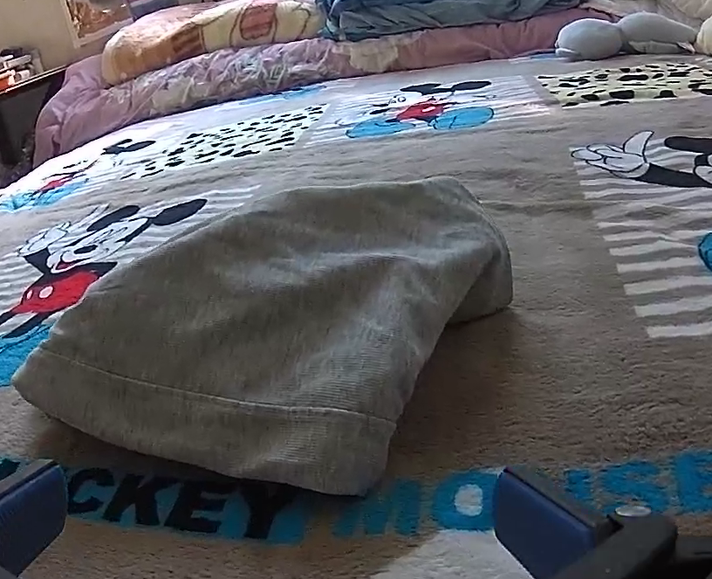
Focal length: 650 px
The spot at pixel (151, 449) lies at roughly 25.5 centimetres from the camera.
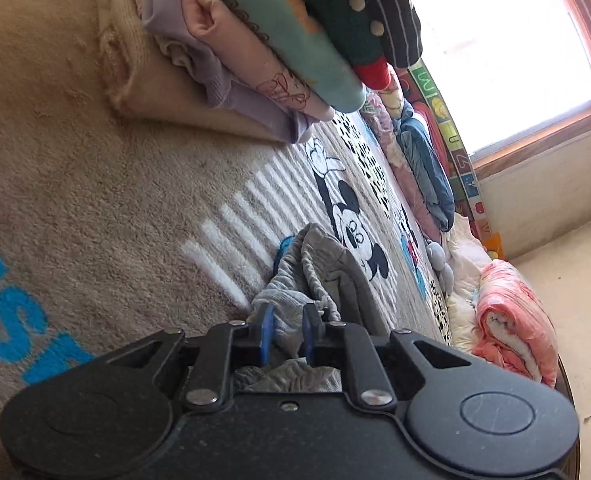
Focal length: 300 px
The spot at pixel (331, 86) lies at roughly 23.0 centimetres from the camera.
